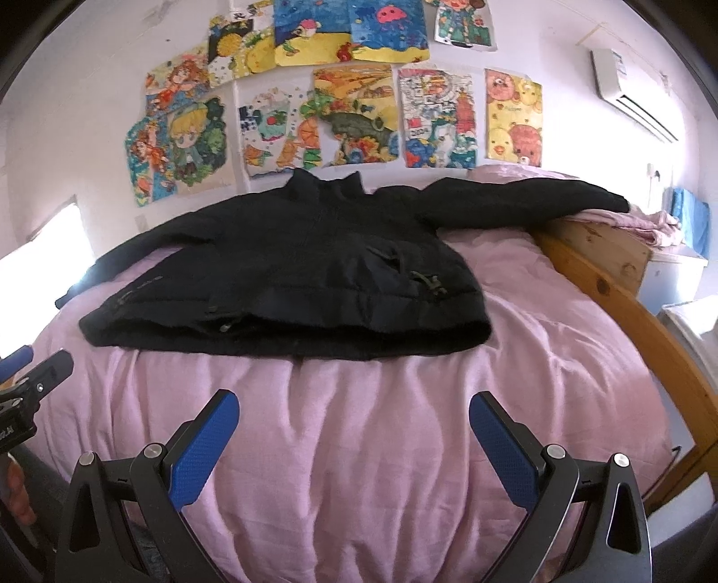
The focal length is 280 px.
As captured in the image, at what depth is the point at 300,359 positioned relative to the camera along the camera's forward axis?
0.793 ft

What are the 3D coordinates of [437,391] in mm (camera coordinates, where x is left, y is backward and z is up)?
(-62, -198, -62)

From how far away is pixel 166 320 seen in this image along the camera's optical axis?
23.7 centimetres

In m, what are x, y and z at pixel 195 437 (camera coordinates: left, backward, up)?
(0.053, -0.074, -0.042)

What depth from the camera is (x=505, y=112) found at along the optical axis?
712 mm

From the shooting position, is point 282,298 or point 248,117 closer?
point 282,298

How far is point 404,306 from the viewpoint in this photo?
0.24 m

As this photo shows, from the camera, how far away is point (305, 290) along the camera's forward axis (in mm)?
252

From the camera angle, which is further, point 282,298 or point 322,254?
point 322,254

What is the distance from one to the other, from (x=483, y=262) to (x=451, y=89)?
748 mm

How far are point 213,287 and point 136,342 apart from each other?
114 mm

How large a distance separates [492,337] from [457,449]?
0.11 metres

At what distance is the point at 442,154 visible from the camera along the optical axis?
0.83 meters

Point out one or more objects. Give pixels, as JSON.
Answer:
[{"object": "air conditioner", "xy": [628, 89]}]

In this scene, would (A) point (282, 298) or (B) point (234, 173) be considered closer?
(A) point (282, 298)

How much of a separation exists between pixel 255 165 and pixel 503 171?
809mm

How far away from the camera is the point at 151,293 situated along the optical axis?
26.5 cm

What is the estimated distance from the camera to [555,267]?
0.41m
